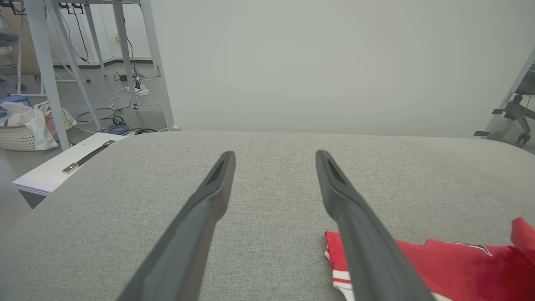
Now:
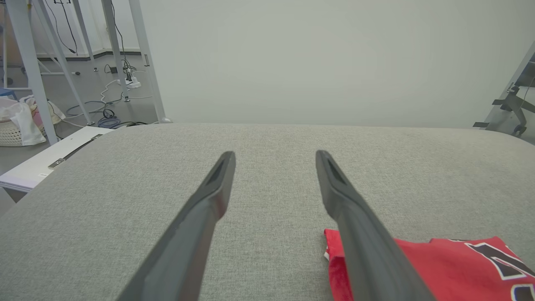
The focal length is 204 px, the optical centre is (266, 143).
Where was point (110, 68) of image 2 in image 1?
[119, 76]
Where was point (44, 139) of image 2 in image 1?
[56, 144]
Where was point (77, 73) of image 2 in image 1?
[87, 81]
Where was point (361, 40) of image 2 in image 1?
[362, 52]
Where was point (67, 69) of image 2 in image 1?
[79, 76]
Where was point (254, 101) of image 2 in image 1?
[259, 110]
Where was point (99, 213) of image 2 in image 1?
[118, 214]
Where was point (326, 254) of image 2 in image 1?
[326, 253]
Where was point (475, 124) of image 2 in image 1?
[475, 133]
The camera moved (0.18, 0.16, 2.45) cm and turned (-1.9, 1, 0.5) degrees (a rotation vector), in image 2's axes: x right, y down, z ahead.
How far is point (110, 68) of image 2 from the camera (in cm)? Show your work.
In image 1: (119, 76)
Lens distortion: small
Corrected for the turn = (119, 76) rotated by (1.9, -1, -0.5) degrees = (111, 69)
Shift in x = 111 - 110 = 1 px, too small to triangulate
Depth by eye ≈ 202.3 cm
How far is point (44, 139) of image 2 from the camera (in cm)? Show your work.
In image 1: (56, 144)
Lens distortion: too large to triangulate
Depth by eye ≈ 95.6 cm
